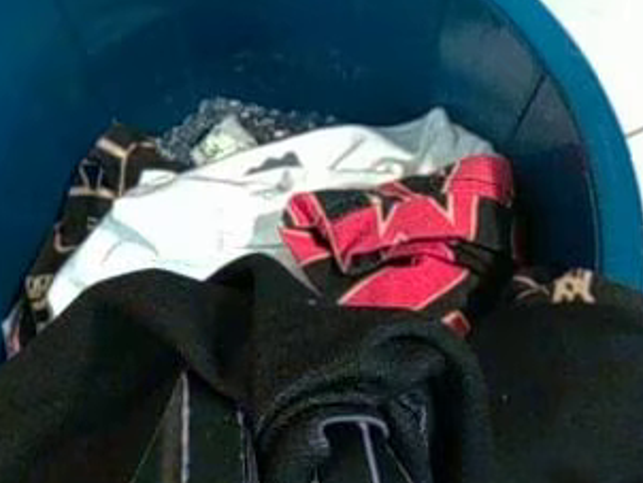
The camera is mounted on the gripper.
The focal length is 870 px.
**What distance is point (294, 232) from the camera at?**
It's 37.7 cm away.

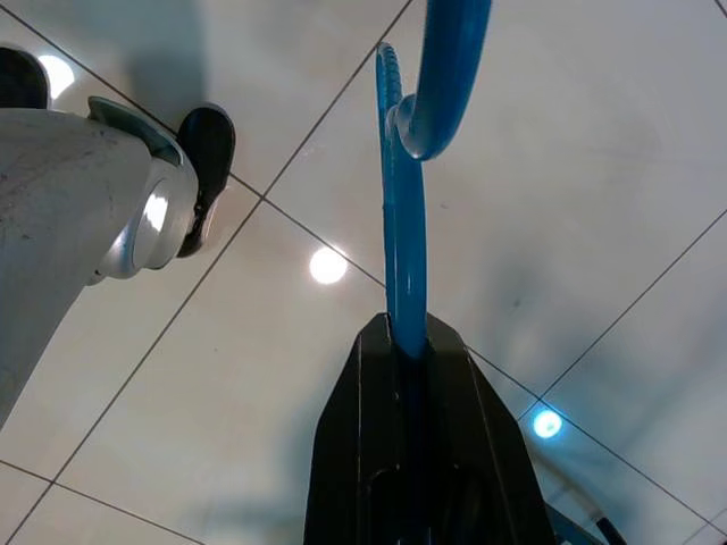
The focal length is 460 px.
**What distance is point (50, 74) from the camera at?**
It's 53.7 cm away.

